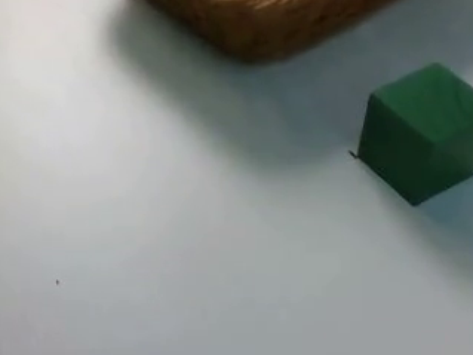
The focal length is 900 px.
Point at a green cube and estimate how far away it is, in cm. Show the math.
Location: (427, 124)
Opposite edges: (384, 178), (468, 84)
Span in pixels = sqrt((468 - 384)**2 + (178 - 84)**2) = 126 px
True span ~ 6.8 cm
Distance = focal length * true span / span in pixels = 900 * 6.8 / 126 = 48.6 cm
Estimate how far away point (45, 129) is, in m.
0.566
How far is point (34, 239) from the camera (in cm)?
50.8
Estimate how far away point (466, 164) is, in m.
0.516
